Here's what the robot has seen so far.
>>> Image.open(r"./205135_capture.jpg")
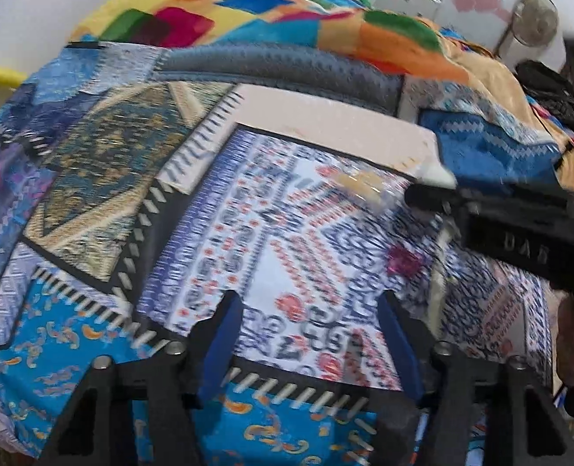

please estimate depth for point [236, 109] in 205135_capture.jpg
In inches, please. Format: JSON {"answer_in": 8.9}
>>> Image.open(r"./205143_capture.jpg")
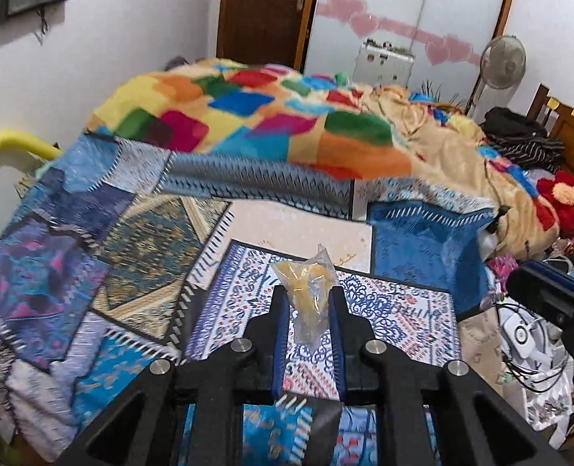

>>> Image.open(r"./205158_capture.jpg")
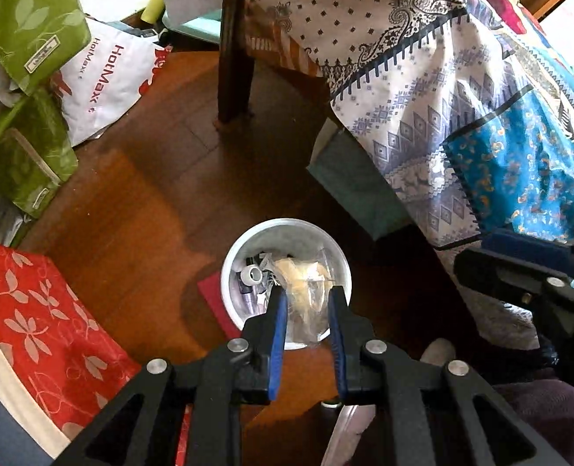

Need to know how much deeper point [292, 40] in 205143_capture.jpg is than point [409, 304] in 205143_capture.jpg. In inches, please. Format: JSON {"answer_in": 70.8}
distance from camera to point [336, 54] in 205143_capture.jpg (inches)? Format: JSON {"answer_in": 65.6}
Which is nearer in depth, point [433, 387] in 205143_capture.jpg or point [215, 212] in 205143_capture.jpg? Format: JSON {"answer": "point [433, 387] in 205143_capture.jpg"}
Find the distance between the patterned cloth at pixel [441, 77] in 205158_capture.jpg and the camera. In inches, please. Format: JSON {"answer_in": 7.3}
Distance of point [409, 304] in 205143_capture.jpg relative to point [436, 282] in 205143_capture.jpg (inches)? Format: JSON {"answer_in": 2.6}
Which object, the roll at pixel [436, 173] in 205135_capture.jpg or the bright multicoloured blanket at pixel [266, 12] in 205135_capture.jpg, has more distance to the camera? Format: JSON {"answer": "bright multicoloured blanket"}
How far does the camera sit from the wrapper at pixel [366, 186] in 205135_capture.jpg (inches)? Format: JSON {"answer_in": 7.5}
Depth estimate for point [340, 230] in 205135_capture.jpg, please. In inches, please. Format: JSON {"answer_in": 6.8}
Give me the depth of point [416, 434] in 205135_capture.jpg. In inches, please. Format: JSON {"answer_in": 4.2}
